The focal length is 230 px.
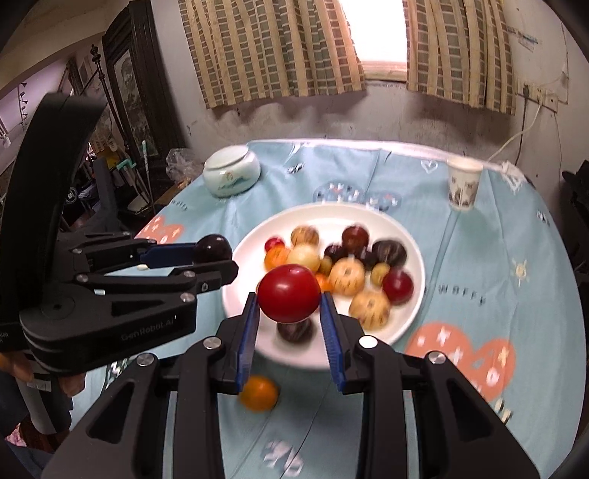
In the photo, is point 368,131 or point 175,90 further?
point 175,90

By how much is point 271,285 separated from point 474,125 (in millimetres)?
1111

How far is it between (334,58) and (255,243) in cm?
82.6

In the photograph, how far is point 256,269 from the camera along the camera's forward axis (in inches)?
12.92

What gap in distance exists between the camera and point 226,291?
0.280 metres

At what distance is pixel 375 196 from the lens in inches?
16.32

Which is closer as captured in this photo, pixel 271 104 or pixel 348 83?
pixel 348 83

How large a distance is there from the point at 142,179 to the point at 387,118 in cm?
181.0

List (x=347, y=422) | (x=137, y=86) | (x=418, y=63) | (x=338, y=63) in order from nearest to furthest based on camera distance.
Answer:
(x=347, y=422) → (x=418, y=63) → (x=338, y=63) → (x=137, y=86)

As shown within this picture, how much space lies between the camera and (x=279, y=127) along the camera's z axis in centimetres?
115.3

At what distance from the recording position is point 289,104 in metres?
1.036

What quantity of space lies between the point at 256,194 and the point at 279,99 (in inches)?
32.50

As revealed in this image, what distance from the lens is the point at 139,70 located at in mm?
935

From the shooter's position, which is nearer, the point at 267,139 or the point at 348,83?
the point at 348,83

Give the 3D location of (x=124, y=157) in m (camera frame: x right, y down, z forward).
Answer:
(-1.566, -0.761, 1.620)

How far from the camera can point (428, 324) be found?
0.226 metres

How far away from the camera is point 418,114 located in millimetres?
804

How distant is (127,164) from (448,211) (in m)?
1.961

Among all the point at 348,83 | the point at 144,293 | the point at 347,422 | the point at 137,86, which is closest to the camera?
the point at 144,293

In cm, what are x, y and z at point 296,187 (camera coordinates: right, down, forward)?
(0.4, -10.8, 47.8)

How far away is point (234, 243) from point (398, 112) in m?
0.919

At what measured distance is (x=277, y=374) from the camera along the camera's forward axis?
22.3 cm

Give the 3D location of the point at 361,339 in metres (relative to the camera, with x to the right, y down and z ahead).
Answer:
(0.024, 0.036, 0.075)
